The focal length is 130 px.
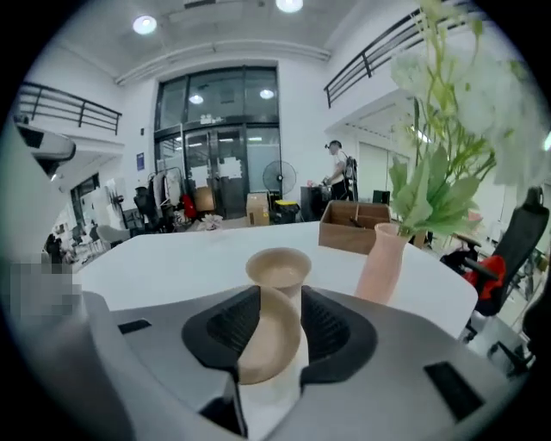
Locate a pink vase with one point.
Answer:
[382,257]

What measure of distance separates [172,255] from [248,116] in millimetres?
3963

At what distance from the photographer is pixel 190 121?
2683 mm

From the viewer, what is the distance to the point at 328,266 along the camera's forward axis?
0.986 ft

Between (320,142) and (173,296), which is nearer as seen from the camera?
(173,296)

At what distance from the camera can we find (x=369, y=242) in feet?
0.981

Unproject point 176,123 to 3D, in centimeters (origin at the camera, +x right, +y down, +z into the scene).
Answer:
(-289.8, -284.5, 261.3)

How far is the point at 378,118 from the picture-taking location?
232.3 centimetres

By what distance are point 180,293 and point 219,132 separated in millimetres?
4018

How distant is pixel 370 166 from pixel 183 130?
6.014 m

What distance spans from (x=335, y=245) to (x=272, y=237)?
8.50 inches

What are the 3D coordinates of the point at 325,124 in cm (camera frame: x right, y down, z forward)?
(131.0, -279.8, 306.7)

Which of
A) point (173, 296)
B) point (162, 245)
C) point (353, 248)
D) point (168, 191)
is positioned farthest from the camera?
point (168, 191)

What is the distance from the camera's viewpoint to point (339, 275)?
10.55 inches

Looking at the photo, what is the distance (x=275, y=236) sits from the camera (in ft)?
1.552

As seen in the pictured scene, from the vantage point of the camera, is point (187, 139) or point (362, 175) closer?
point (187, 139)

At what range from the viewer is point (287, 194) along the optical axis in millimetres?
3532

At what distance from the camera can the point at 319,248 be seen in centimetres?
37.8
